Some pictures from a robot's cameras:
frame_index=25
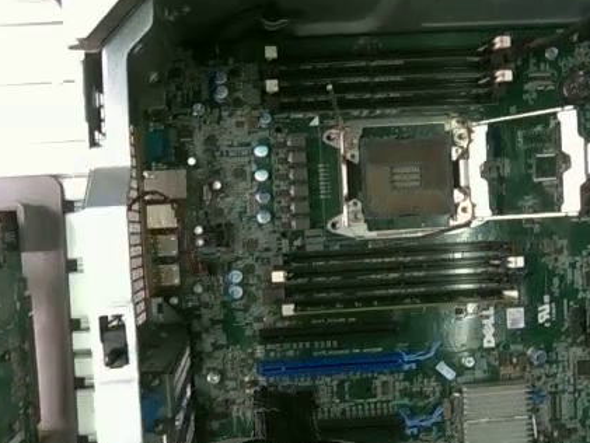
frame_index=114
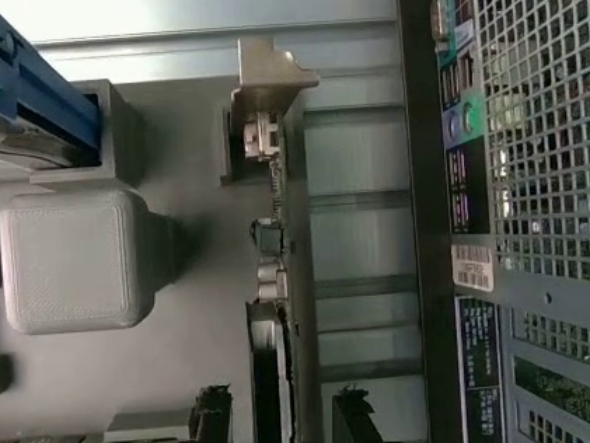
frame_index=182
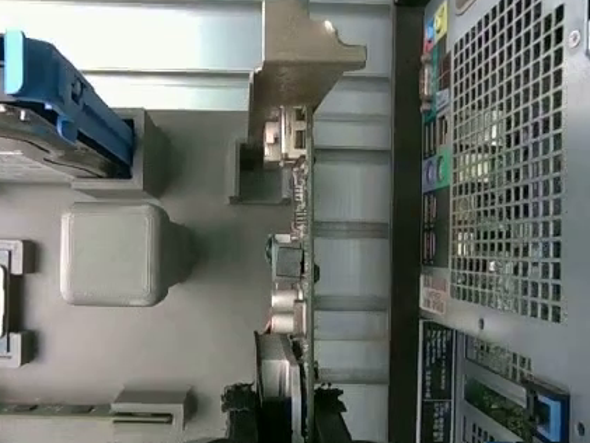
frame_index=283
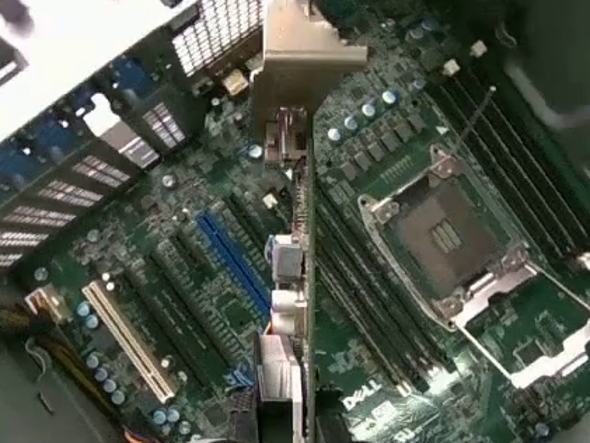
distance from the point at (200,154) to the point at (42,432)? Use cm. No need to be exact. 18
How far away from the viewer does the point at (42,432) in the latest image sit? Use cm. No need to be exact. 26
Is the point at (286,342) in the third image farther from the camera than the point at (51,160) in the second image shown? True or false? false
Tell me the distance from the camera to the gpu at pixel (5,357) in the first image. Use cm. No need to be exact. 29
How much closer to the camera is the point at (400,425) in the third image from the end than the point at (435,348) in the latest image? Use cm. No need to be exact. 8
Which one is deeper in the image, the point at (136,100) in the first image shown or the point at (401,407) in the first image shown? point at (401,407) in the first image shown
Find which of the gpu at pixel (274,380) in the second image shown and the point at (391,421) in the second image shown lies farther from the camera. point at (391,421) in the second image shown
